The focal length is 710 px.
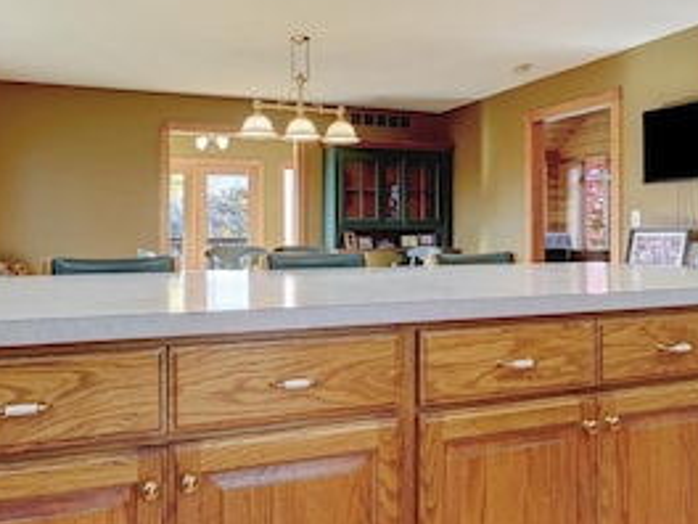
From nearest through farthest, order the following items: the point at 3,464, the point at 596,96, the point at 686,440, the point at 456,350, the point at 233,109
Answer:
the point at 3,464 < the point at 456,350 < the point at 686,440 < the point at 596,96 < the point at 233,109

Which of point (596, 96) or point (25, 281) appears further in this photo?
point (596, 96)

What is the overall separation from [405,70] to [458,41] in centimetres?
95

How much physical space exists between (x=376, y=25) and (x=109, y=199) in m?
3.25

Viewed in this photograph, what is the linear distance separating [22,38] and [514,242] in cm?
440

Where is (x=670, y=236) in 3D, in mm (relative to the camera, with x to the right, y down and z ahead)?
(2147, -179, 4752)

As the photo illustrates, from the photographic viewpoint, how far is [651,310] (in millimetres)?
1646

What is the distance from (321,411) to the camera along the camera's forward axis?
1.34m

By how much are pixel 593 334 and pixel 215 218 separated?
8011 millimetres

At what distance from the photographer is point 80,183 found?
6383 mm

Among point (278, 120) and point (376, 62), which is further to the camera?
point (278, 120)

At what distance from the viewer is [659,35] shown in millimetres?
4765

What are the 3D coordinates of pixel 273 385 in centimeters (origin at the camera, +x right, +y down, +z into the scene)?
(-14, 22, 129)

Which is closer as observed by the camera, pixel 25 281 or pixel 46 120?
pixel 25 281

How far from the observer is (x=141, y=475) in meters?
1.21

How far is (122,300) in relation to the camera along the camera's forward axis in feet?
4.53

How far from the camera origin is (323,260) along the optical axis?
2765mm

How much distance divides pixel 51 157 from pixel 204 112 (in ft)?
4.73

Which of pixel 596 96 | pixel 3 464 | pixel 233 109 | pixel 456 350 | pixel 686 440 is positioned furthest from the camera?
pixel 233 109

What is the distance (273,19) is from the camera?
432 cm

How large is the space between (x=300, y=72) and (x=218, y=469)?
4.75 meters

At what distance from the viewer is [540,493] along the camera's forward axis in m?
1.54

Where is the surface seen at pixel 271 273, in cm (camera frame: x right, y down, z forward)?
(-25, 3, 226)
